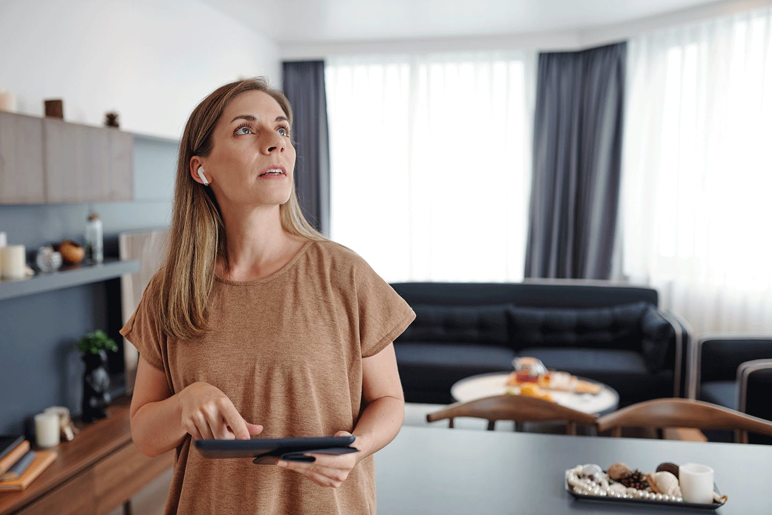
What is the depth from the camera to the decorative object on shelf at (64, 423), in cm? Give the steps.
Edge pixels: (49, 406), (72, 439)
Real size across the line of sight ~ 18.0 cm
Size in the image = sqrt((72 - 49)**2 + (439 - 406)**2) = 40 px
Focal length ~ 650 px
Depth = focal length * real size / size in the image = 650 * 18.0 / 40 = 292.5 cm
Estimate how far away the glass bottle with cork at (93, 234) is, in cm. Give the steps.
Edge pixels: (93, 211), (94, 263)
Real size across the line of sight ~ 24.8 cm
Size in the image = sqrt((94 - 93)**2 + (263 - 211)**2) = 52 px
Depth = focal length * real size / size in the image = 650 * 24.8 / 52 = 310.0 cm
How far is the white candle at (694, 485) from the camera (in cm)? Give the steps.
Edge pixels: (696, 463), (696, 503)
Real size across the line of sight ~ 8.2 cm
Size in the image = 503 - 463 = 40 px
Depth = focal length * real size / size in the image = 650 * 8.2 / 40 = 133.2 cm
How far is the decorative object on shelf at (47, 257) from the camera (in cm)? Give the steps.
Edge pixels: (49, 246), (49, 273)
Real size across the line of sight ~ 11.5 cm
Size in the image = 273 - 246 = 27 px
Depth = focal length * real size / size in the image = 650 * 11.5 / 27 = 276.9 cm
